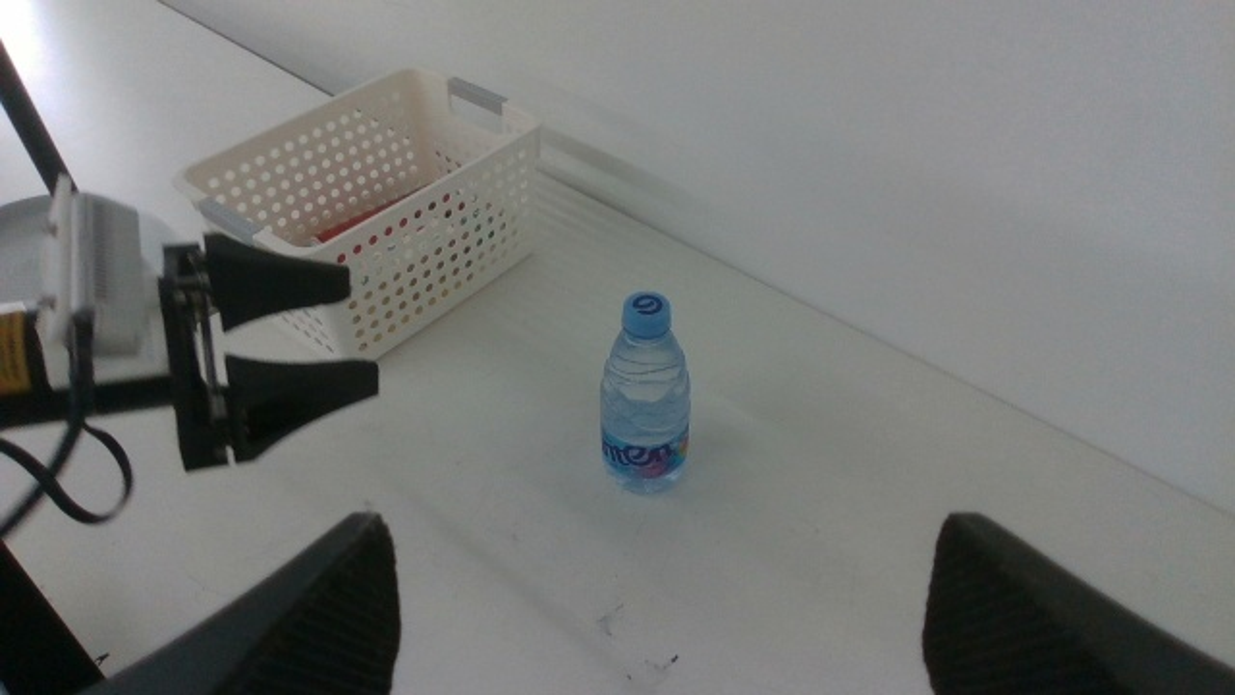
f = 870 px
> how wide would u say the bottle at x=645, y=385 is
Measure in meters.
0.060
